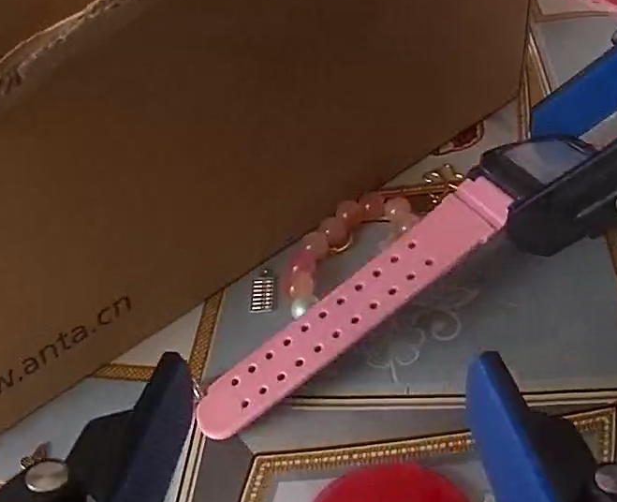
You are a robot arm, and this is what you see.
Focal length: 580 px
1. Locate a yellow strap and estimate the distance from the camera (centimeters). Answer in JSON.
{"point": null, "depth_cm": null}
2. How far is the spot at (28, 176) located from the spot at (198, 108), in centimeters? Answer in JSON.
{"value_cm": 4.9}
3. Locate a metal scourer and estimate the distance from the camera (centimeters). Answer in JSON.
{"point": null, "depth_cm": null}
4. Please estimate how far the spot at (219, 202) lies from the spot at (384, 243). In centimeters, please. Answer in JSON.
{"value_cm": 6.4}
